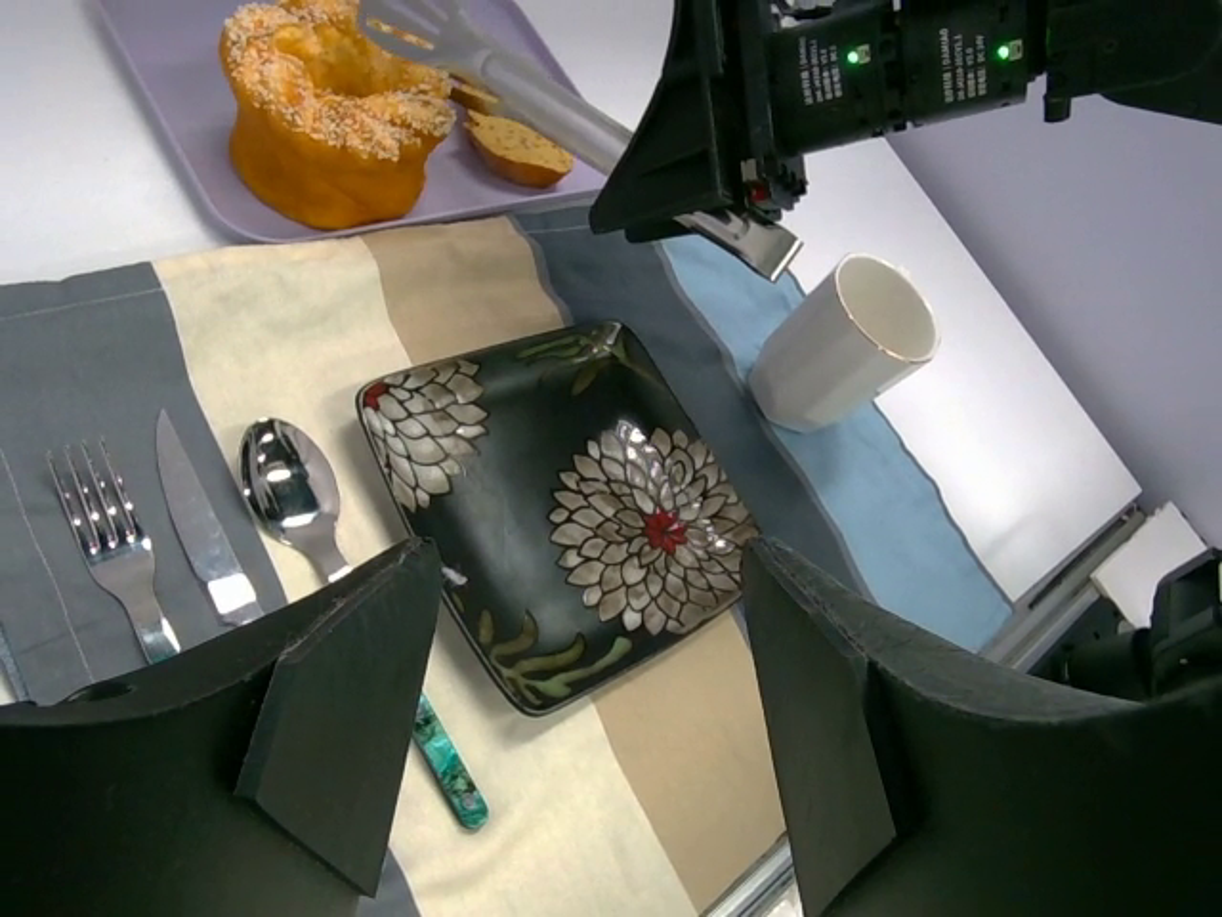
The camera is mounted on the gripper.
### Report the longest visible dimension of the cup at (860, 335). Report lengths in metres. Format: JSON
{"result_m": 0.124}

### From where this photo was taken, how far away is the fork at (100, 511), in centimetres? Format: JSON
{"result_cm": 31.9}

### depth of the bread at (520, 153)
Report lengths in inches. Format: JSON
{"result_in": 20.0}

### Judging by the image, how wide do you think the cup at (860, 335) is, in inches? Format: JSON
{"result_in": 2.9}

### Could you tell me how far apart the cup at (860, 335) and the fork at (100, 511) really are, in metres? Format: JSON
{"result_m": 0.398}

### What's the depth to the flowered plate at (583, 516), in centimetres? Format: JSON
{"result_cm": 42.2}

